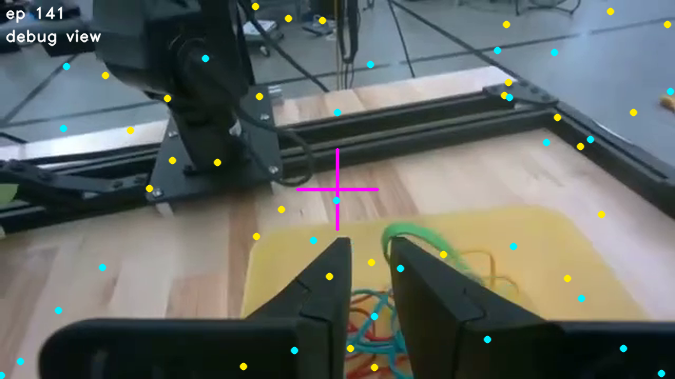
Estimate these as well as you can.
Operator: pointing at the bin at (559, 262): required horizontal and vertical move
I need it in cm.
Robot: Slide 12.6cm to the right and 5.9cm down.
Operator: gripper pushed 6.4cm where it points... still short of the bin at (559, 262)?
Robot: yes
